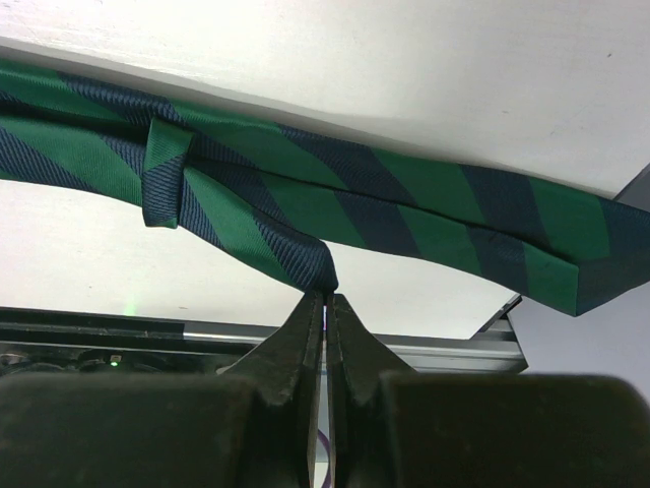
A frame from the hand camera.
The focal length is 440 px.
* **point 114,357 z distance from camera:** 12.5 in
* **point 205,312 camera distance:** 11.2 in
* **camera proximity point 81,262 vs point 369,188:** Point 369,188
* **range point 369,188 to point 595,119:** 3.2 in
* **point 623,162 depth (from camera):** 6.5 in
